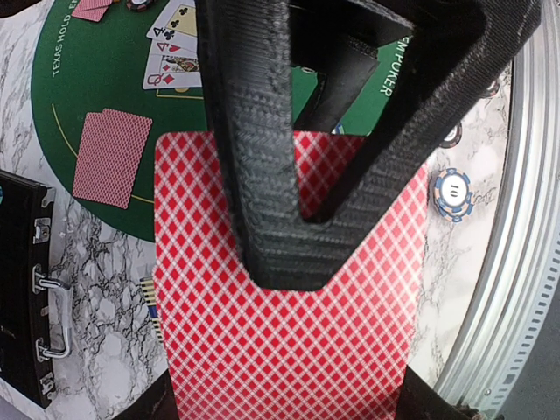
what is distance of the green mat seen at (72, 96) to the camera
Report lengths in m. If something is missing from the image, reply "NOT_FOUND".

0.245 m

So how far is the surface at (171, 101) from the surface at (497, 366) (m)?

0.456 m

